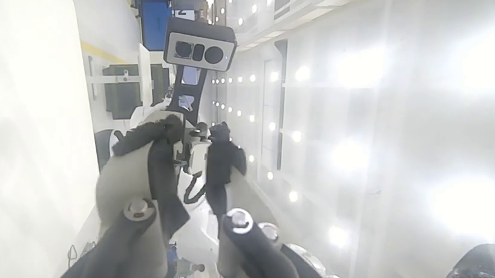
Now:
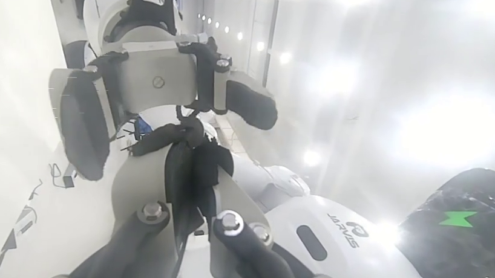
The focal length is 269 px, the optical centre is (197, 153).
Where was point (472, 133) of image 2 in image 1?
out of view
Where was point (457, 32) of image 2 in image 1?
[462, 107]
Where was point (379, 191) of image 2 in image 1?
[421, 274]
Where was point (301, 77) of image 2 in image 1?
[314, 152]
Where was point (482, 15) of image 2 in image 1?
[482, 92]
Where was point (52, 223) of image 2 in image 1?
out of view
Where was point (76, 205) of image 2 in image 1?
out of view
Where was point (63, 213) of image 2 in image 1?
out of view
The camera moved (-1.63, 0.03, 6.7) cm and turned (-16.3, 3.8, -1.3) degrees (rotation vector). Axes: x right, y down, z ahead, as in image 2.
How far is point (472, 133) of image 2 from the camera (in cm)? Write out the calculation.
In image 1: out of view, so can't triangulate
Depth by eye: about 344.3 cm
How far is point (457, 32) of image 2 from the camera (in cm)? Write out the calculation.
In image 1: (462, 107)
Lens distortion: small
With the camera's turn undone = (462, 107) rotated by (16.3, -3.8, 1.3) degrees = (452, 34)
Disparity in x = 452 - 457 = -5 px, too small to triangulate
Depth by eye: about 346.6 cm
